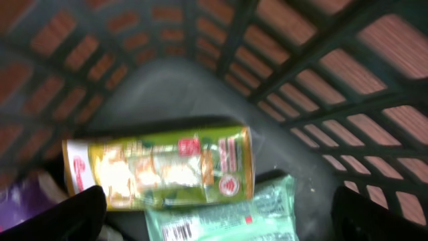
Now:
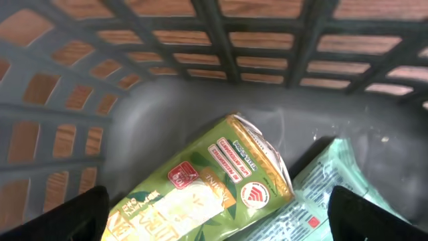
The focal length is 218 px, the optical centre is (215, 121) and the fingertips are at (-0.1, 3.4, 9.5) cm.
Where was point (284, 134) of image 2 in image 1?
[257, 153]
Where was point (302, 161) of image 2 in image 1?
[258, 177]
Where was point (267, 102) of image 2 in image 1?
[261, 127]
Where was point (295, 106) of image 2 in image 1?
[276, 140]
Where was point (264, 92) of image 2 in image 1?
[264, 119]
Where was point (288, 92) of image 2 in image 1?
[279, 130]
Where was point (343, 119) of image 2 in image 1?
[297, 165]
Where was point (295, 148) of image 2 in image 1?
[258, 167]
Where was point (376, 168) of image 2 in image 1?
[298, 205]
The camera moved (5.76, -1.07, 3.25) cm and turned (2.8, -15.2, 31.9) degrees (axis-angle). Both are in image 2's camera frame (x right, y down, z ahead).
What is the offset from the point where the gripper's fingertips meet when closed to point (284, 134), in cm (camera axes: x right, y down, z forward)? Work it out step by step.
In image 1: (257, 153)
Lens distortion: small
Without the rotation = (257, 153) rotated by (-2.8, 15.2, -31.9) degrees = (335, 120)
Parallax in x = 335 - 284 = 51 px
Pixels from centre = 335 - 215 = 120 px
Depth = (focal length × move right - pixels from centre × move ahead) / parallax = (218 × 5.76 - 120 × 3.25) / 51 = (1255.68 - 390) / 51 = 865.68 / 51 = 17.0 cm
Right of the camera = (x - centre x) × depth / focal length = (284 - 215) × 17.0 / 218 = 5.4 cm
Down from the camera = (y - centre y) × depth / focal length = (134 - 121) × 17.0 / 218 = 1.0 cm
Offset = (right, down, depth) - fingertips = (5.4, 1.0, 17.0) - (-0.1, 3.4, 9.5) = (5.5, -2.4, 7.5) cm
Between the fingers? no
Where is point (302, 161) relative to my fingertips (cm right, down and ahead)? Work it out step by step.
In image 1: (258, 177)
Lens distortion: small
Without the rotation = (258, 177) rotated by (-2.8, 15.2, -31.9) degrees = (351, 143)
Parallax in x = 351 - 302 = 49 px
Pixels from centre = 351 - 215 = 136 px
Depth = (focal length × move right - pixels from centre × move ahead) / parallax = (218 × 5.76 - 136 × 3.25) / 49 = (1255.68 - 442) / 49 = 813.68 / 49 = 16.6 cm
Right of the camera = (x - centre x) × depth / focal length = (302 - 215) × 16.6 / 218 = 6.6 cm
Down from the camera = (y - centre y) × depth / focal length = (161 - 121) × 16.6 / 218 = 3.0 cm
Offset = (right, down, depth) - fingertips = (6.6, 3.0, 16.6) - (-0.1, 3.4, 9.5) = (6.7, -0.4, 7.1) cm
Between the fingers? no
